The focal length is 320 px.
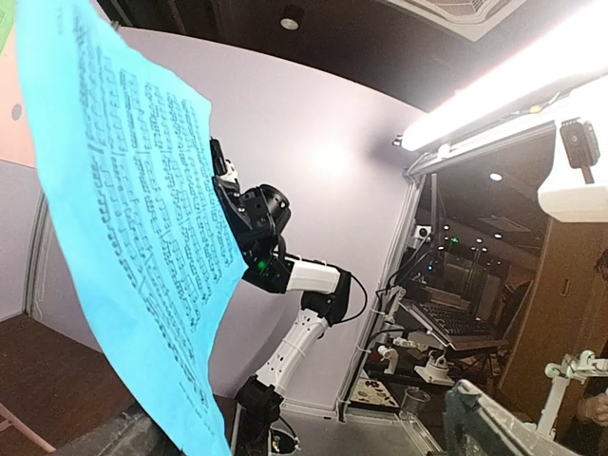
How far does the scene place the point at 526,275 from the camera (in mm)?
2713

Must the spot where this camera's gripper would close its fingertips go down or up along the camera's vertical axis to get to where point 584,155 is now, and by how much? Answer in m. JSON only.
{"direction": "up", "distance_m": 0.138}

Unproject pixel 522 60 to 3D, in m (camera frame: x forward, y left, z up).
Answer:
(0.314, -0.275, 0.233)

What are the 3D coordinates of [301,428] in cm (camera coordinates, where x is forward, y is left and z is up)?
(71.5, 2.7, -48.6)

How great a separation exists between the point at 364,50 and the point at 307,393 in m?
2.77

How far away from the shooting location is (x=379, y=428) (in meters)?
0.80

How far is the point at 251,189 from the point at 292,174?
44.4 centimetres

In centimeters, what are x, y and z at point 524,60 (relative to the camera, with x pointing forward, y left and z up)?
(30.9, -27.6, 23.0)

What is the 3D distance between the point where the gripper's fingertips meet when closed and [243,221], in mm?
268

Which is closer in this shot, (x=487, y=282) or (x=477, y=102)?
(x=477, y=102)

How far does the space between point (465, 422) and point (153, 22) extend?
3983 mm

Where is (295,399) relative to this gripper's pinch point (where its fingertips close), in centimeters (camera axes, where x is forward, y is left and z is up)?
(75.3, 4.9, -41.5)

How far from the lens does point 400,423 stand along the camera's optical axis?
0.85 m

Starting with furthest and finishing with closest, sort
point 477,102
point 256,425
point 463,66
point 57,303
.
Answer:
point 463,66
point 57,303
point 256,425
point 477,102

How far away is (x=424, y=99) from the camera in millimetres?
2929

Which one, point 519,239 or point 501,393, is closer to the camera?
point 501,393

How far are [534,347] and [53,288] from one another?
10.295 feet

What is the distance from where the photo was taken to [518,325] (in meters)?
2.48

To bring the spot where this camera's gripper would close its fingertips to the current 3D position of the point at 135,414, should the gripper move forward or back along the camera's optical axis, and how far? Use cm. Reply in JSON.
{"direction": "back", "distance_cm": 2.6}

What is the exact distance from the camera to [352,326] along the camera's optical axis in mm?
861

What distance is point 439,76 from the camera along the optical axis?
2483 millimetres

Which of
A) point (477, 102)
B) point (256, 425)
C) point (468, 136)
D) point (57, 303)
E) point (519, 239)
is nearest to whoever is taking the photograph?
point (477, 102)

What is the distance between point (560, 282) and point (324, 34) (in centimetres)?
299.6

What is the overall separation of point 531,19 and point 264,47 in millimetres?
2654

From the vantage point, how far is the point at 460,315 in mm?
805

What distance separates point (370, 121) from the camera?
845 millimetres

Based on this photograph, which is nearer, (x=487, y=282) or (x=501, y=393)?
(x=501, y=393)
